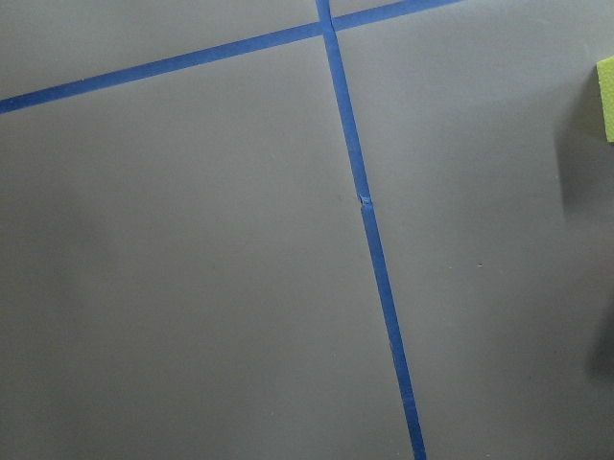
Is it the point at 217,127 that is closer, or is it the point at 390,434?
the point at 217,127

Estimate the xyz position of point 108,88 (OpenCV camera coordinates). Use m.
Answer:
(-0.151, -0.110, 0.340)

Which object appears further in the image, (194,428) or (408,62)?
(194,428)

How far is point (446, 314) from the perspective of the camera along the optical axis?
0.356 meters

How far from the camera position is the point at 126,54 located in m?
0.337

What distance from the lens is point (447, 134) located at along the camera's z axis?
0.341m

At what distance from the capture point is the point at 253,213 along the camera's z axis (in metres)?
0.349

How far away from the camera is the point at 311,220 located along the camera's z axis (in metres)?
0.349

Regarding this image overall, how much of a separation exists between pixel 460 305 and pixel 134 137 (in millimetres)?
286

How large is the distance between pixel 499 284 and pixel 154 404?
0.969ft

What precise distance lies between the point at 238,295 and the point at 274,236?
0.184 ft

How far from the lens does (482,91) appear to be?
0.337 meters

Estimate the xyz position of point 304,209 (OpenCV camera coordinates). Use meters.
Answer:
(-0.002, -0.018, 0.348)

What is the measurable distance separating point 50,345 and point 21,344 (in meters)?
0.024

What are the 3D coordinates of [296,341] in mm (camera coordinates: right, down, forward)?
(-8, 88, 360)

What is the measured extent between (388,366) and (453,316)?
2.60 inches

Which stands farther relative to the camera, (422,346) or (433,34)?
(422,346)

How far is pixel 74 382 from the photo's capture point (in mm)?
365

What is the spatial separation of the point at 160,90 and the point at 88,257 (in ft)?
0.468

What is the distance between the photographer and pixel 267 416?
0.367 meters

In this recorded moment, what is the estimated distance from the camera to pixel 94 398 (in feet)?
1.203
